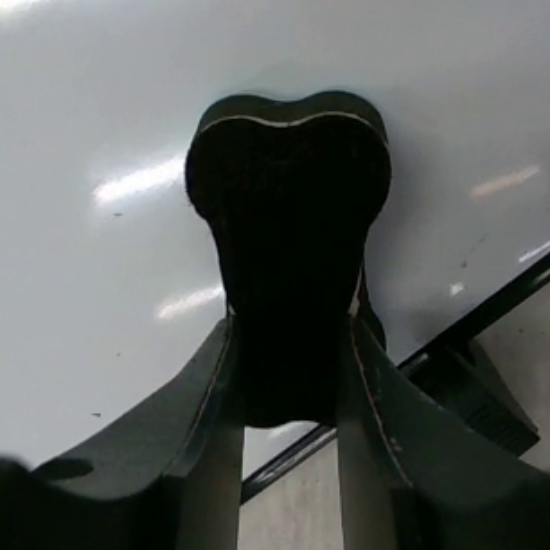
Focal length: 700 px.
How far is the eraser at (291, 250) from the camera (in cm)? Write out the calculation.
Actual size ≈ 6.6 cm
Endpoints: (284, 102), (301, 420)
Size in pixels = √((301 − 284)² + (420 − 102)²) = 318 px
Distance = focal length × actual size / size in pixels = 700 × 6.6 / 318 = 14.5 cm
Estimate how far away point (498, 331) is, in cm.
18.7
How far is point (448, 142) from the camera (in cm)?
15.8
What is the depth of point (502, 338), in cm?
18.6
